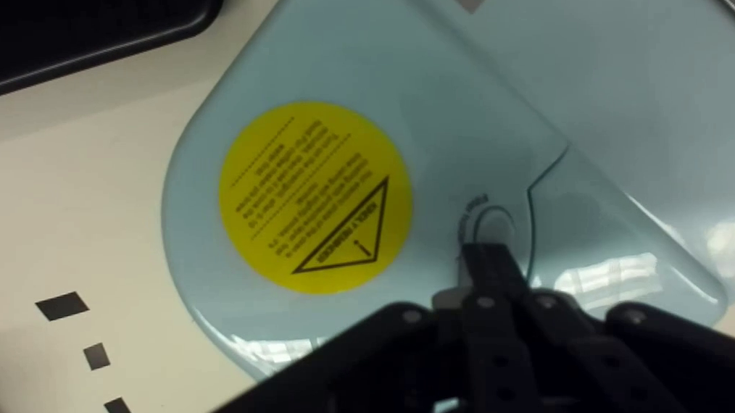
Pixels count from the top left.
camera to the yellow label seen at [314, 197] distance pls
Report lengths in inches. Roughly is fine. Just the number. Answer: 7
Compute the norm of the vector from the point at [515, 292] to the yellow label seen at [314, 197]. Report lengths in inches. Roughly is fine. Just the number. Answer: 3
camera to the button seen at [496, 226] distance pls
Report lengths in inches. Roughly is fine. Just the number. Answer: 7
Determine whether the lid seen at [454, 137] is located at a distance greater than 4 inches from the camera. Answer: yes
